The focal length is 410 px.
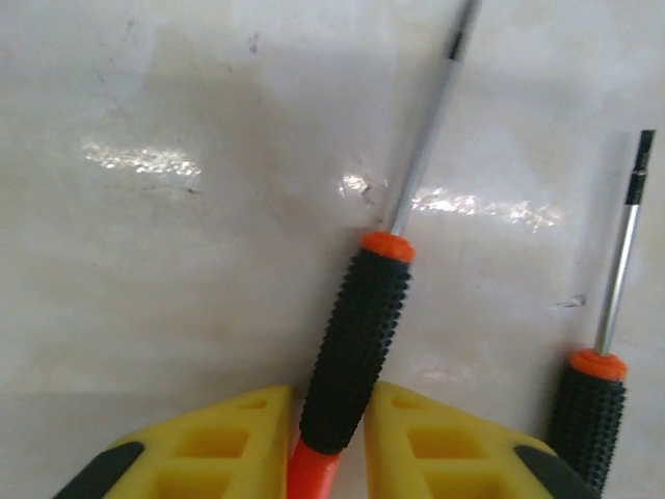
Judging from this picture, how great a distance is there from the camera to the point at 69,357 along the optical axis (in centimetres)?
8.4

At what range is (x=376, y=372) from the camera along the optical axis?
3.26 inches

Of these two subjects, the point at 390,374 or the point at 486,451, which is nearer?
the point at 486,451

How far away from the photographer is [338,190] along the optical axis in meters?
0.085

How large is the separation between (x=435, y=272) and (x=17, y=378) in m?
0.091

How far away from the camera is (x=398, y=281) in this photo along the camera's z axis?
0.080 meters

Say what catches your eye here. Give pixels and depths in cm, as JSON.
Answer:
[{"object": "black-handled screwdriver", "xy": [358, 322], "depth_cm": 8.0}]

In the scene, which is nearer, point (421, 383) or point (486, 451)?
point (486, 451)

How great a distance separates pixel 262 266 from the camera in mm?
86

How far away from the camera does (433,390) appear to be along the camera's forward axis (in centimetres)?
9.7

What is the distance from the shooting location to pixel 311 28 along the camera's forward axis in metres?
0.079

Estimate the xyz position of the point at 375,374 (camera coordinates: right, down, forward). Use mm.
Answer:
(10, 25, 83)

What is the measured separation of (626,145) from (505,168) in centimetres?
3.0

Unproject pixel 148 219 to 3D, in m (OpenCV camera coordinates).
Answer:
(-0.035, -0.007, 0.081)

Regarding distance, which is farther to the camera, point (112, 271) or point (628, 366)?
point (628, 366)

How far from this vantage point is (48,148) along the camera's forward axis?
3.01 inches

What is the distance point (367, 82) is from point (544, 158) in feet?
0.142

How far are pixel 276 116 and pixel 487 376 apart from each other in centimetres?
7.7
